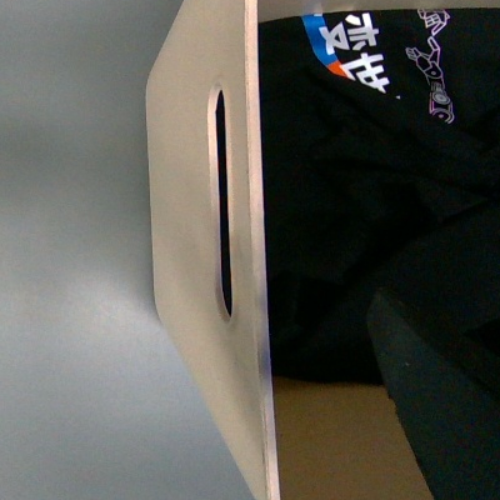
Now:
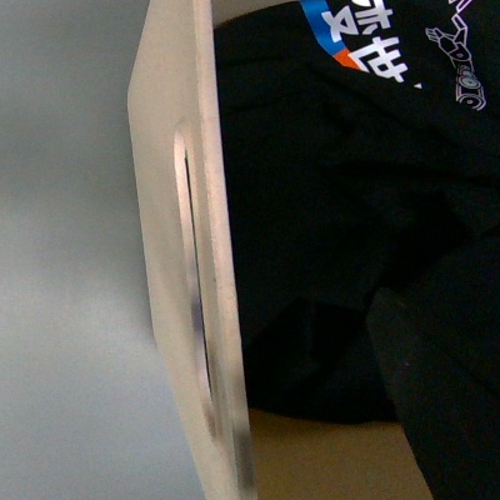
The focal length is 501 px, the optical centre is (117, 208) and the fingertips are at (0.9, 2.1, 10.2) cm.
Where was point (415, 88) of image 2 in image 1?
[395, 98]
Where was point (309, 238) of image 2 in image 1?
[298, 221]
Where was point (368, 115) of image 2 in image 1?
[353, 118]
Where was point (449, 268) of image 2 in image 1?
[415, 249]
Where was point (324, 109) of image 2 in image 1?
[317, 110]
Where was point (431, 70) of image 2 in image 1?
[409, 85]
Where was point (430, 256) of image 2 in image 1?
[401, 240]
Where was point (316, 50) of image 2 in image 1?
[313, 60]
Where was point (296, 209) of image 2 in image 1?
[288, 195]
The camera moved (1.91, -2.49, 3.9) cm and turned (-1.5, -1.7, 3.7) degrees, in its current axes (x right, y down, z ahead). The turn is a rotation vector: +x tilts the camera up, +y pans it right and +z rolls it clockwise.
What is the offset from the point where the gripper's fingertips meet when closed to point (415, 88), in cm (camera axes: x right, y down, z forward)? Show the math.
Same point in image 1: (395, 98)
Lens distortion: small
With the camera's turn undone = (395, 98) rotated by (1.5, 1.7, -3.7) degrees = (408, 63)
Parallax in y = 63 - 88 = -25 px
Pixels from centre = 63 - 208 = -145 px
Depth = (focal length × move down - pixels from centre × move ahead) / parallax = (501 × (-2.49) - (-145) × 3.9) / (-25) = (-1247.49 - (-565.5)) / (-25) = -681.99 / (-25) = 27.3 cm
Right of the camera ≈ 16.4 cm
Down from the camera ≈ -6.7 cm
Offset = (right, down, depth) - fingertips = (16.4, -6.7, 27.3) - (0.9, 2.1, 10.2) = (15.5, -8.8, 17.1) cm
Between the fingers? no
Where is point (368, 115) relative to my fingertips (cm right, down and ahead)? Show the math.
Same point in image 1: (353, 118)
Lens distortion: small
With the camera's turn undone = (353, 118) rotated by (1.5, 1.7, -3.7) degrees = (366, 87)
Parallax in y = 87 - 115 = -28 px
Pixels from centre = 87 - 208 = -121 px
Depth = (focal length × move down - pixels from centre × move ahead) / parallax = (501 × (-2.49) - (-121) × 3.9) / (-28) = (-1247.49 - (-471.9)) / (-28) = -775.59 / (-28) = 27.7 cm
Right of the camera ≈ 14.0 cm
Down from the camera ≈ -5.2 cm
Offset = (right, down, depth) - fingertips = (14.0, -5.2, 27.7) - (0.9, 2.1, 10.2) = (13.1, -7.3, 17.5) cm
Between the fingers? no
